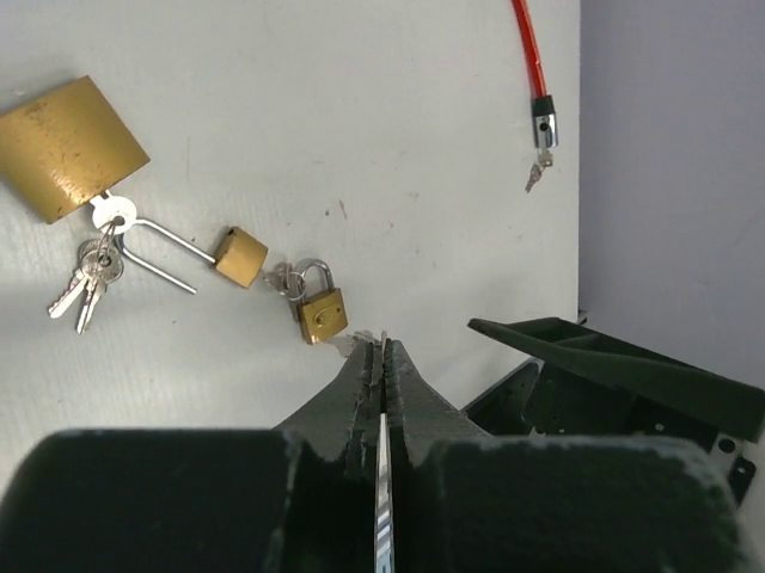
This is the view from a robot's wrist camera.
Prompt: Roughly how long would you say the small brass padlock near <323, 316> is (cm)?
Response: Around 5.9 centimetres.

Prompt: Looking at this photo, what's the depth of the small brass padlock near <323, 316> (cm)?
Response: Around 33.6 centimetres.

